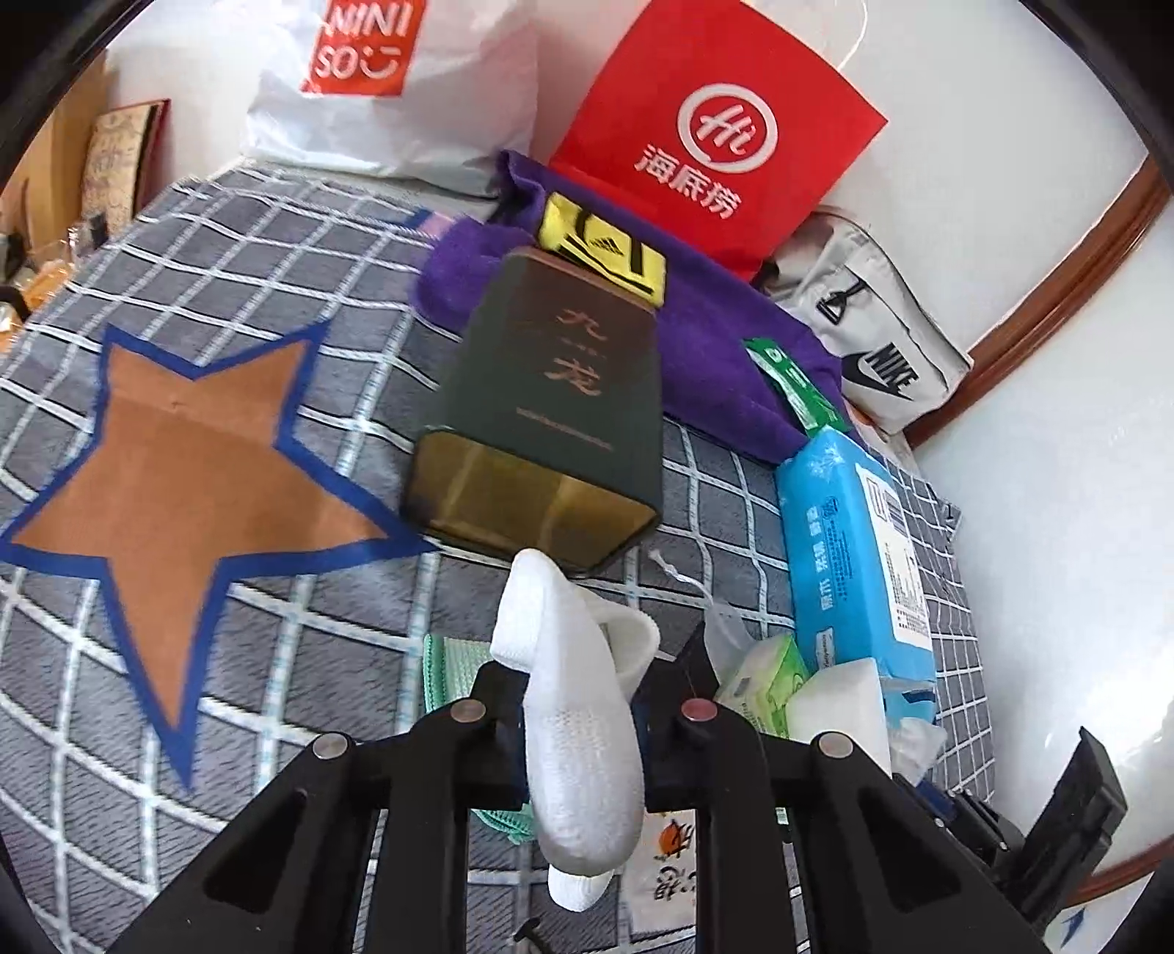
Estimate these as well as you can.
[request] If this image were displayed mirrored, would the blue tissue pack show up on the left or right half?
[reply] Left
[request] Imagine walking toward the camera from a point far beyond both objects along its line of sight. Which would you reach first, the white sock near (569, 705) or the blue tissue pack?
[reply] The blue tissue pack
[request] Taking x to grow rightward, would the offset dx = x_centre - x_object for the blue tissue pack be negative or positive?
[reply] Negative
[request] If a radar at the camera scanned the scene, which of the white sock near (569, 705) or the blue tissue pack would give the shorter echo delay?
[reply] The white sock
